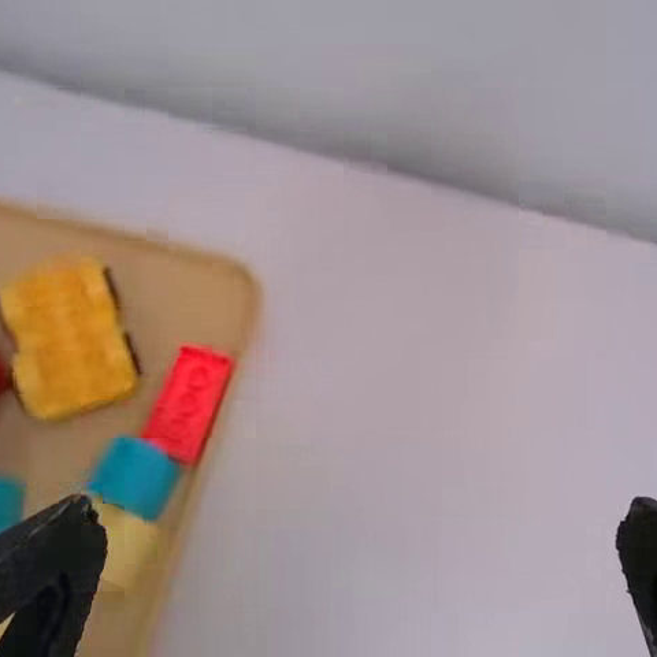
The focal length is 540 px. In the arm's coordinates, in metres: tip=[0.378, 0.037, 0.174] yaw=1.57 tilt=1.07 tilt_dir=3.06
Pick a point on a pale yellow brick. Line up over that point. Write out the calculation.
Pale yellow brick: pixel (127, 549)
Spot straight below the gripper: (301, 638)
Gap right in the picture ≈ -0.089 m
Gap up in the picture ≈ 0.038 m
Picture right, in the arm's axes = (cos(yaw), sin(yaw)) = (cos(1.57), sin(1.57)) = (0.001, 1.000)
Picture up, in the arm's axes = (-sin(yaw), cos(yaw)) = (-1.000, 0.001)
Move = gap right × picture right + gap up × picture up = -0.089 × (0.001, 1.000) + 0.038 × (-1.000, 0.001) = (-0.038, -0.089) m
New position = tip + move = (0.378, 0.037) + (-0.038, -0.089) = (0.340, -0.052) m
Distance to move = √((-0.038)² + (-0.089)²) = 0.097 m
Lined up to begin with (within 0.02 m)? 0.097 ≥ 0.02, so no
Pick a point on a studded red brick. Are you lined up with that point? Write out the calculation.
Studded red brick: pixel (190, 400)
Spot straight below the gripper: (301, 638)
Gap right in the picture ≈ -0.071 m
Gap up in the picture ≈ 0.119 m
Picture right, in the arm's axes = (cos(yaw), sin(yaw)) = (cos(1.57), sin(1.57)) = (0.001, 1.000)
Picture up, in the arm's axes = (-sin(yaw), cos(yaw)) = (-1.000, 0.001)
Move = gap right × picture right + gap up × picture up = -0.071 × (0.001, 1.000) + 0.119 × (-1.000, 0.001) = (-0.119, -0.071) m
New position = tip + move = (0.378, 0.037) + (-0.119, -0.071) = (0.259, -0.034) m
Distance to move = √((-0.119)² + (-0.071)²) = 0.139 m
Lined up (within 0.02 m)? 0.139 ≥ 0.02, so no
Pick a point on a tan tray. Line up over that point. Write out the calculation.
Tan tray: pixel (249, 293)
Spot straight below the gripper: (301, 638)
Gap right in the picture ≈ -0.046 m
Gap up in the picture ≈ 0.204 m
Picture right, in the arm's axes = (cos(yaw), sin(yaw)) = (cos(1.57), sin(1.57)) = (0.001, 1.000)
Picture up, in the arm's axes = (-sin(yaw), cos(yaw)) = (-1.000, 0.001)
Move = gap right × picture right + gap up × picture up = -0.046 × (0.001, 1.000) + 0.204 × (-1.000, 0.001) = (-0.204, -0.046) m
New position = tip + move = (0.378, 0.037) + (-0.204, -0.046) = (0.174, -0.009) m
Distance to move = √((-0.204)² + (-0.046)²) = 0.209 m
Lined up to begin with (within 0.02 m)? 0.209 ≥ 0.02, so no
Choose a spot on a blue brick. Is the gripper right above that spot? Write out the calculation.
Blue brick: pixel (136, 474)
Spot straight below the gripper: (301, 638)
Gap right in the picture ≈ -0.088 m
Gap up in the picture ≈ 0.070 m
Picture right, in the arm's axes = (cos(yaw), sin(yaw)) = (cos(1.57), sin(1.57)) = (0.001, 1.000)
Picture up, in the arm's axes = (-sin(yaw), cos(yaw)) = (-1.000, 0.001)
Move = gap right × picture right + gap up × picture up = -0.088 × (0.001, 1.000) + 0.070 × (-1.000, 0.001) = (-0.070, -0.088) m
New position = tip + move = (0.378, 0.037) + (-0.070, -0.088) = (0.308, -0.051) m
Distance to move = √((-0.070)² + (-0.088)²) = 0.112 m
Lined up (within 0.02 m)? 0.112 ≥ 0.02, so no
